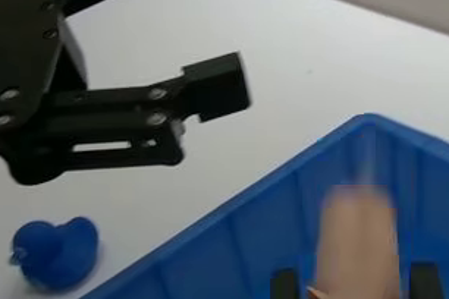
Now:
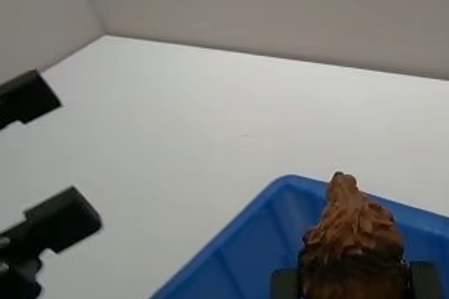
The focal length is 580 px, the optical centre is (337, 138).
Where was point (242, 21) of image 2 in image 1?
out of view
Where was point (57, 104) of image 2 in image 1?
out of view
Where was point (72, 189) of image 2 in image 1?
[234, 56]
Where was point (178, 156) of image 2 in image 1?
hidden
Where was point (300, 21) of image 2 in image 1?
out of view
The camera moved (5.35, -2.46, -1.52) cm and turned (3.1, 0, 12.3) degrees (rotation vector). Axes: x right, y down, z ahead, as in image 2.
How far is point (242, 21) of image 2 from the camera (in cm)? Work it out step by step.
In image 1: out of view, so can't triangulate
Depth by eye ≈ 69.8 cm
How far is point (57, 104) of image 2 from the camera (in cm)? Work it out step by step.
In image 1: out of view, so can't triangulate
Depth by eye ≈ 25.1 cm
